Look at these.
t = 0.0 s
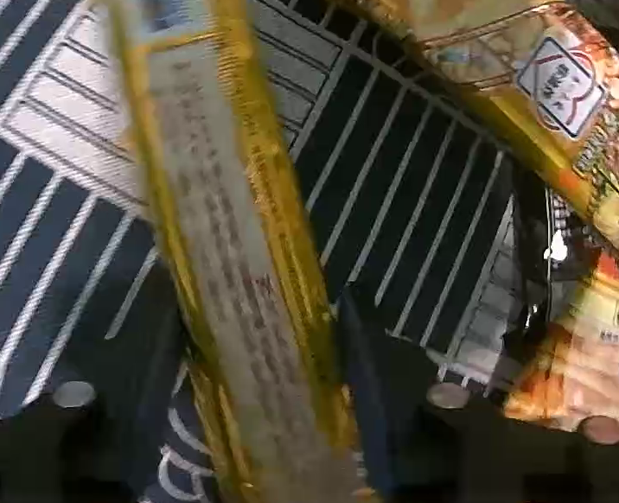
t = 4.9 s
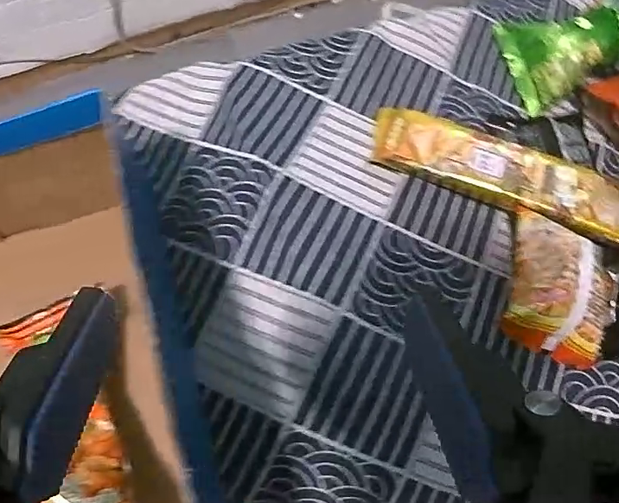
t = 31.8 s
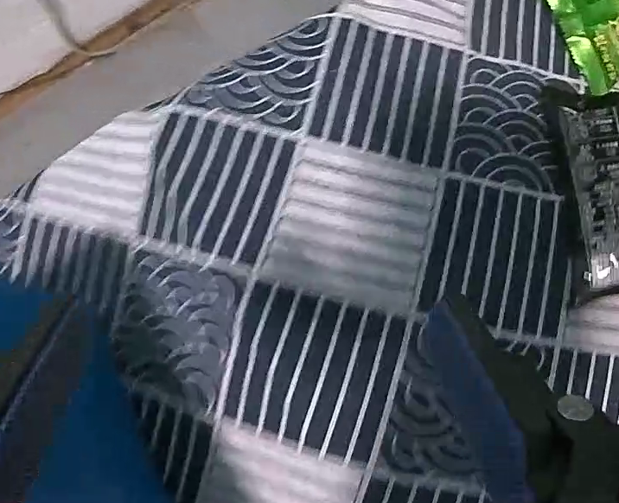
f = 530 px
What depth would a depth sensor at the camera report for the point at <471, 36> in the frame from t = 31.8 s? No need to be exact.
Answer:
about 27 centimeters
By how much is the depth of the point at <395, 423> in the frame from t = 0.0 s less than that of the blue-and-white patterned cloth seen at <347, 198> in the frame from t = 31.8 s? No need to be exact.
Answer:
17 centimeters
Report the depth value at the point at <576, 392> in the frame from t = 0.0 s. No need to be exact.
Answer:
about 13 centimeters
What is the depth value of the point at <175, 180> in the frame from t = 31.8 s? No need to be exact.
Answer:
about 26 centimeters
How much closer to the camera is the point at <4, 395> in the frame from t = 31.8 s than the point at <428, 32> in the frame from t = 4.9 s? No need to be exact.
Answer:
32 centimeters
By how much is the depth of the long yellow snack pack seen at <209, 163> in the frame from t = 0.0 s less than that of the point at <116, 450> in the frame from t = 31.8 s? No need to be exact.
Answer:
10 centimeters
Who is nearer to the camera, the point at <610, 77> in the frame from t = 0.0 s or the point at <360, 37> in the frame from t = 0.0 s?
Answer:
the point at <610, 77> in the frame from t = 0.0 s
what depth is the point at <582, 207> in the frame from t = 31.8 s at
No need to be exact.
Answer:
about 23 centimeters
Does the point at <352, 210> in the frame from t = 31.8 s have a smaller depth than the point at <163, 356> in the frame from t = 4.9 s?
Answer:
no
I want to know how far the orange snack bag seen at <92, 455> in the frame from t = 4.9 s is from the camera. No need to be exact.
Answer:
about 24 centimeters
